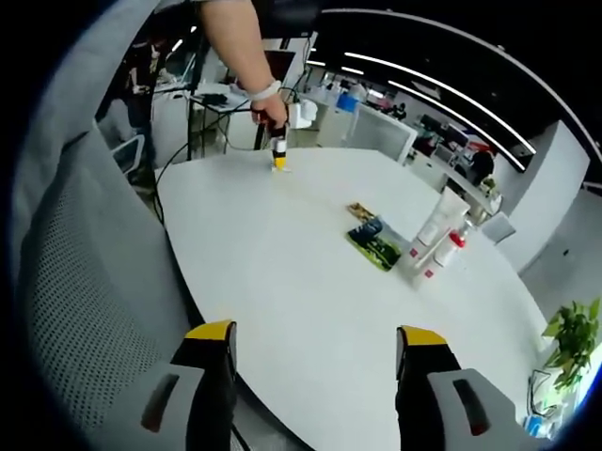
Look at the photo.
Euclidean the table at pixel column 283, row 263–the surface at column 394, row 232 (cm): 29.9
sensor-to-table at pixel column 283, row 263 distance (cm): 30.7
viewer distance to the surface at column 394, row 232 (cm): 46.6
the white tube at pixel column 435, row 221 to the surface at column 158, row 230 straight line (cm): 48.8
